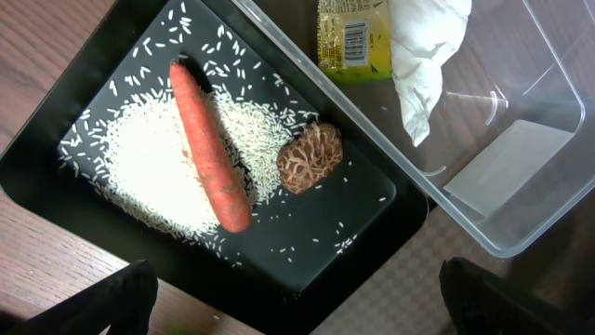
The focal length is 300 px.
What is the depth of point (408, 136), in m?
0.275
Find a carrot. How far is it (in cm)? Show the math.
Pixel: (224, 190)
Edges: (170, 67), (242, 229)
Size in the image = sqrt((242 - 170)**2 + (229 - 67)**2) = 177 px
True size ~ 13.1 cm
Distance from the camera = focal length * true size / size in the image = 300 * 13.1 / 177 = 22.2 cm
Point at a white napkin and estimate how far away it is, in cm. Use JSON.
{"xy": [429, 21], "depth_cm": 21.7}
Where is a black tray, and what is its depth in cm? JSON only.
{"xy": [280, 294], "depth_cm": 30.9}
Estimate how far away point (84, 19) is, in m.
0.203
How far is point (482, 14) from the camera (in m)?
0.247
